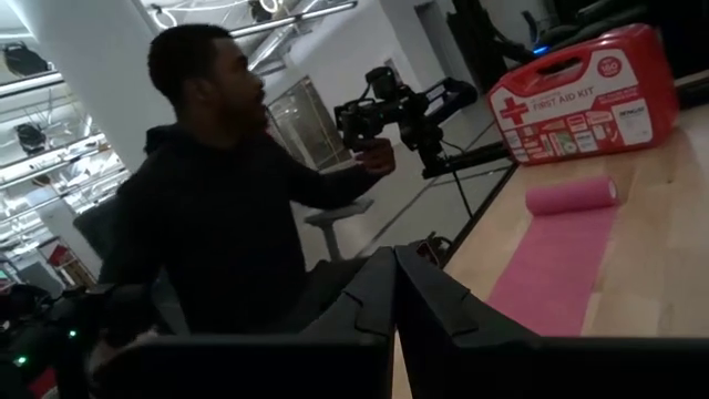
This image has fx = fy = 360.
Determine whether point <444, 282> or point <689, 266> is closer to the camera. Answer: point <444, 282>
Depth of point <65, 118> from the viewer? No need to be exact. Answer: 3.8m
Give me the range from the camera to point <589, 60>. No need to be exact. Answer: 0.5m
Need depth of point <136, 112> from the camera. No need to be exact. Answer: 2.4m
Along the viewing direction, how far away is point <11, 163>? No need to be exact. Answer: 3.8m
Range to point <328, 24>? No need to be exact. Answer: 4.1m
